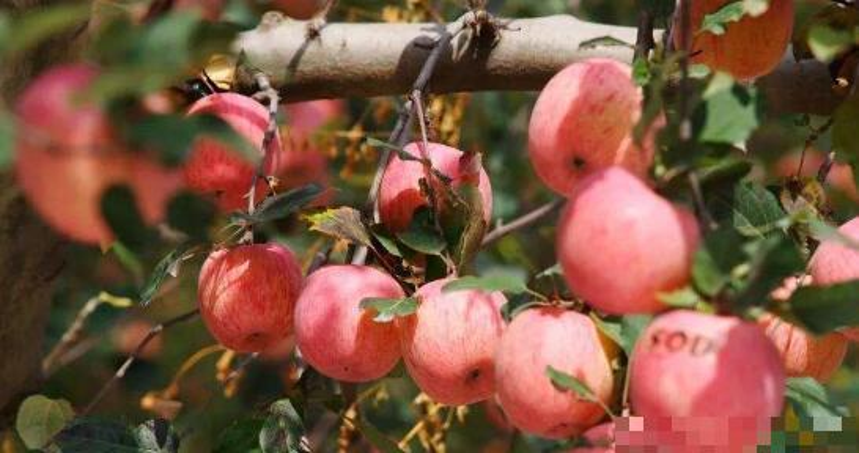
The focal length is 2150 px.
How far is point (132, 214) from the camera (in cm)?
117.7
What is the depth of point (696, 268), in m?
1.219
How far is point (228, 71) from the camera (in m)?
1.686
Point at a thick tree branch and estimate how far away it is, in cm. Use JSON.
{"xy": [471, 69], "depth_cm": 168.4}
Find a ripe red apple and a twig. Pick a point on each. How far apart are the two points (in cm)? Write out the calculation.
Ripe red apple: pixel (66, 153), depth: about 112.2 cm
Twig: pixel (406, 125), depth: about 157.0 cm
Gap across the image: about 17.7 cm
Depth gap = 157.0 - 112.2 = 44.8 cm
Total distance = sqrt(gap across the image^2 + depth gap^2) = sqrt(17.7^2 + 44.8^2) = 48.2 cm
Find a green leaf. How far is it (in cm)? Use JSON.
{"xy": [488, 283], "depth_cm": 134.4}
